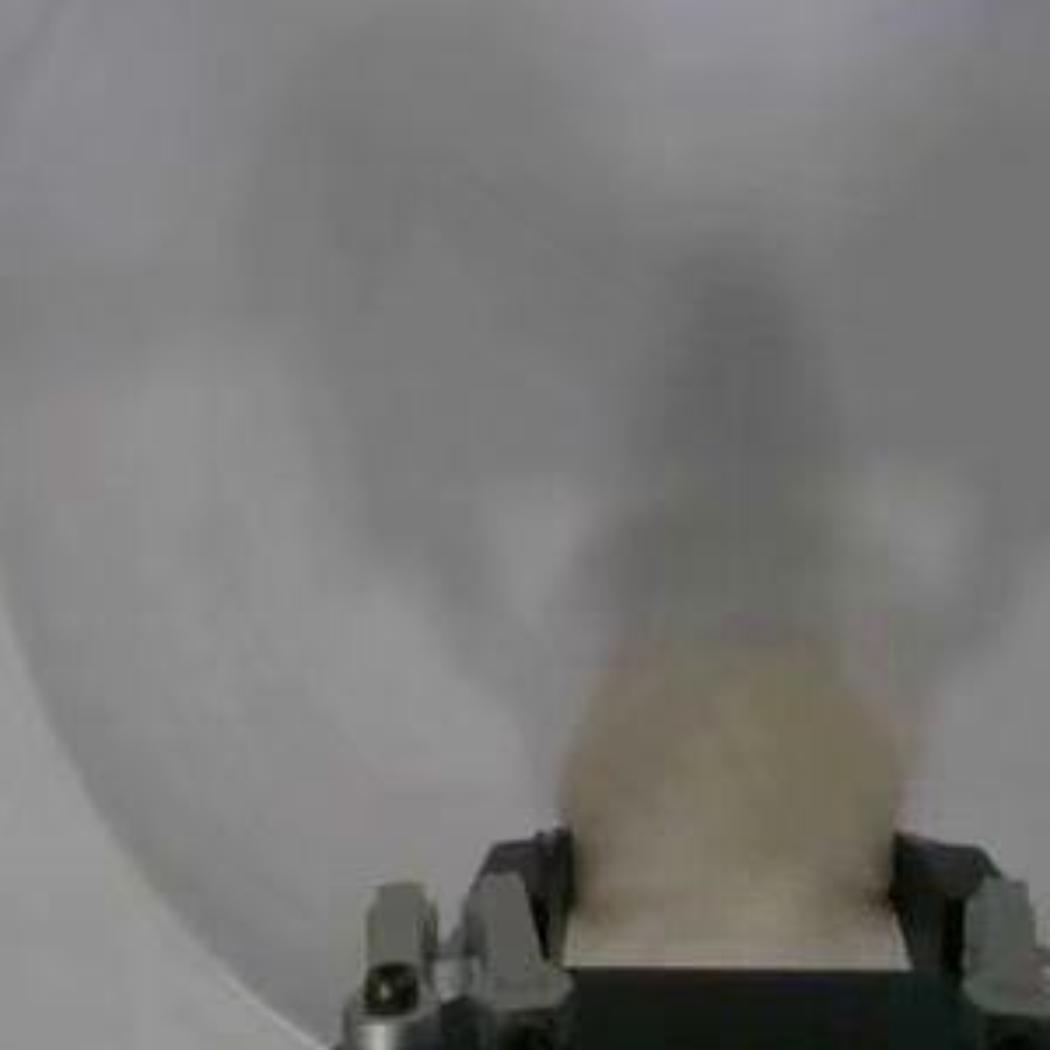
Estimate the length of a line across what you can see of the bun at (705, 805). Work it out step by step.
Physical size: about 7.6 cm
Edges: (561, 805), (901, 805)
Apparent size = 901 - 561 = 340 px
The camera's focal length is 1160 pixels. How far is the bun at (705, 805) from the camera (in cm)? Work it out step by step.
Distance from the camera = focal length * physical size / apparent size = 1160 * 7.6 / 340 = 25.9 cm
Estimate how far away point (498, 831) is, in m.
0.26
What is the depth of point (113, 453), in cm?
23.1
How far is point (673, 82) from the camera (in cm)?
24.4
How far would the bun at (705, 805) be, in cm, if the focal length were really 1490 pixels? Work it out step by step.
Distance from the camera = focal length * physical size / apparent size = 1490 * 7.6 / 340 = 33.3 cm
